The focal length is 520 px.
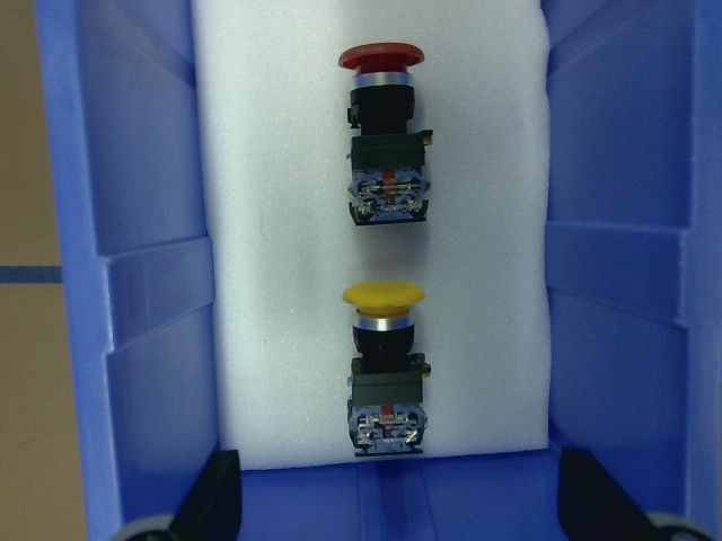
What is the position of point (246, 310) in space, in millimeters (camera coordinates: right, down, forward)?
(-59, 19, 263)

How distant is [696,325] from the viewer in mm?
160

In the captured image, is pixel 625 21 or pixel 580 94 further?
pixel 580 94

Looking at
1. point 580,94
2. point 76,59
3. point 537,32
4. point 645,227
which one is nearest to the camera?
point 76,59

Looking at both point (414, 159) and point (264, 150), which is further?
point (264, 150)

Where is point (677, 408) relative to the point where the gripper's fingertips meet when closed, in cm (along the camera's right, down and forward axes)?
(8.8, -1.4, 0.7)

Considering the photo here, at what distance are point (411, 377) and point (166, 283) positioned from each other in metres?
0.11

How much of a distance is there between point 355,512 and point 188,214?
15.3 cm

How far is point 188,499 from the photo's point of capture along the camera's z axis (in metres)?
0.12

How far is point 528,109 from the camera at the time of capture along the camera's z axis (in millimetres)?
254

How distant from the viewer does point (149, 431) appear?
186 mm

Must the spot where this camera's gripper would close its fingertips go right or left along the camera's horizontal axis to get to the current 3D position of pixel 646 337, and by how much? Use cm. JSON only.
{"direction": "right", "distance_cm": 8.6}

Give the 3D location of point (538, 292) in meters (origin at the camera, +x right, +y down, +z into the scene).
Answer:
(0.088, 0.010, 0.264)

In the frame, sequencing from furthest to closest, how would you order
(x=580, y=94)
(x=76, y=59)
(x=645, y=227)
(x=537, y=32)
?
1. (x=537, y=32)
2. (x=580, y=94)
3. (x=645, y=227)
4. (x=76, y=59)

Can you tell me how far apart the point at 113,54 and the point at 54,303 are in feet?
0.57

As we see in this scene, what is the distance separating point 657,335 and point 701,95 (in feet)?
0.25

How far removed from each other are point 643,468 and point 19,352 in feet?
1.03

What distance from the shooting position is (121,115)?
0.18 m

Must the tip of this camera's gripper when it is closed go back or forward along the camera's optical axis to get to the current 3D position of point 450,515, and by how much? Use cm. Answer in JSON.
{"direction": "forward", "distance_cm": 6.9}

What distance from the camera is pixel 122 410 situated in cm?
16.7

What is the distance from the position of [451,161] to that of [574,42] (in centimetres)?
7.3

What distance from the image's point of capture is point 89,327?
158 millimetres

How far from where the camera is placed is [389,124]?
0.756 feet

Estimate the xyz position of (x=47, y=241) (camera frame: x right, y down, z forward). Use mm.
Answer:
(-174, -17, 287)

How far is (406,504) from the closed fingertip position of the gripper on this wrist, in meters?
0.09

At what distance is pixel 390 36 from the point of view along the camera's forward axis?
0.25m

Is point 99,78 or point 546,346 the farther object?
point 546,346
